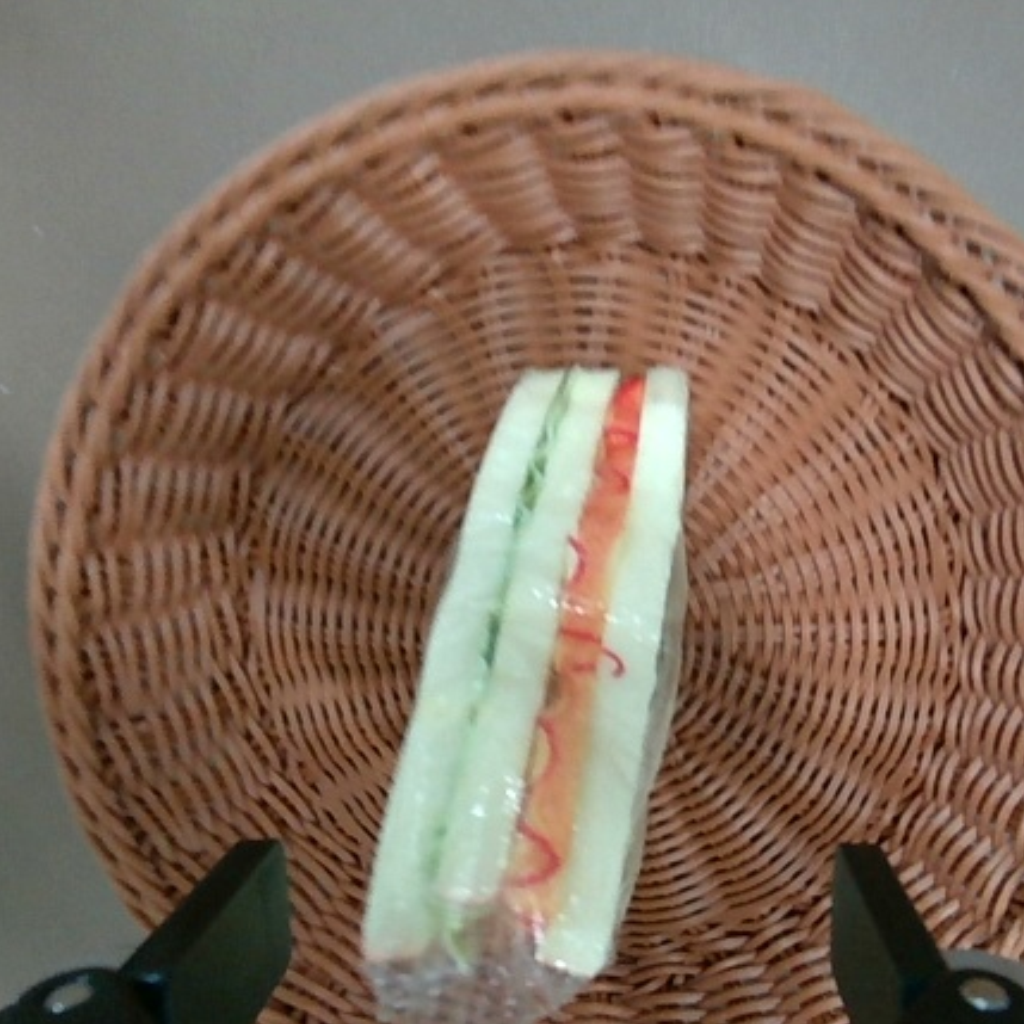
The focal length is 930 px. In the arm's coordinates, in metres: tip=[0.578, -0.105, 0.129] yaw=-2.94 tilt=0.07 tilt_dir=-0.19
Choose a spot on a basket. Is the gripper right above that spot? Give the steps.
Basket: at (917, 574)
Going straight down, the gripper lands at: (579, 816)
Error right in the picture ≈ 0.088 m
Error up in the picture ≈ 0.032 m
Picture right, in the arm's axes = (cos(yaw), sin(yaw)) = (cos(-2.94), sin(-2.94)) = (-0.980, -0.200)
Picture up, in the arm's axes = (-sin(yaw), cos(yaw)) = (0.200, -0.980)
Move = error right × picture right + error up × picture up = 0.088 × (-0.980, -0.200) + 0.032 × (0.200, -0.980) = (-0.080, -0.049) m
New position = tip + move = (0.578, -0.105) + (-0.080, -0.049) = (0.498, -0.154) m
Distance to move = √((-0.080)² + (-0.049)²) = 0.094 m
Lined up (within 0.02 m)? 0.094 ≥ 0.02, so no
